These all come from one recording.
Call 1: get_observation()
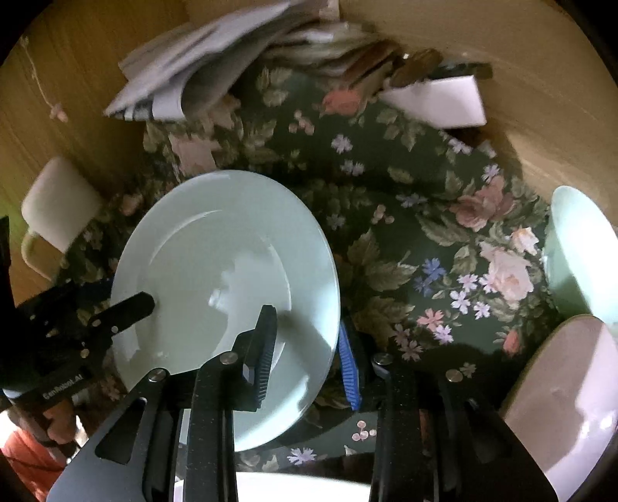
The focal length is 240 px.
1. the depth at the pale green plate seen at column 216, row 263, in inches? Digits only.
5.6
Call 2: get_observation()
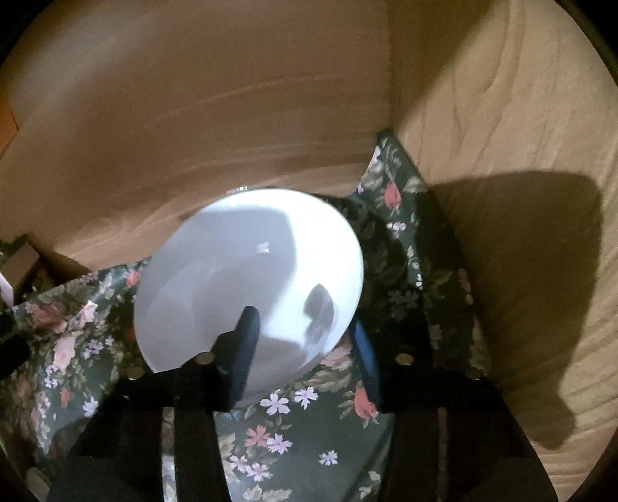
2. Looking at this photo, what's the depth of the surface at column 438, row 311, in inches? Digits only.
3.9
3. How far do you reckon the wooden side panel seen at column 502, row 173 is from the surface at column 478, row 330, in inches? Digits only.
2.7
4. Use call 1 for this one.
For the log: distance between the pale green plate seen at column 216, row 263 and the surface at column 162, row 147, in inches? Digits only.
5.1
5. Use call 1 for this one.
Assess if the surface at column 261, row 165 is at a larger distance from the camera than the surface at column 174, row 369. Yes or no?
yes
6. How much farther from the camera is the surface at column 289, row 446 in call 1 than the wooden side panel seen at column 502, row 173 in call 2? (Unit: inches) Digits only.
1.4
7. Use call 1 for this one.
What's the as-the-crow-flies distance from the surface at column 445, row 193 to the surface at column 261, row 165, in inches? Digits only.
5.0
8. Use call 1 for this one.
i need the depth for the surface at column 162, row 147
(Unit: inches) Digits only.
6.7
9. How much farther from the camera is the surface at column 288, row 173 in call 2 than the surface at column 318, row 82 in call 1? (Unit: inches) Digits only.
3.4
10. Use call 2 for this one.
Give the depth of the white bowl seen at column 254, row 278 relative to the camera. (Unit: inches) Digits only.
6.6
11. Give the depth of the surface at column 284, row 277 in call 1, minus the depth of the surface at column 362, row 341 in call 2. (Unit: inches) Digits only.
1.5
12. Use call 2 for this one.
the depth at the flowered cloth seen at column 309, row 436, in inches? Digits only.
4.0
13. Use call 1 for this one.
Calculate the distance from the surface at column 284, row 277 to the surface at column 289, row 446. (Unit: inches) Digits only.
3.9
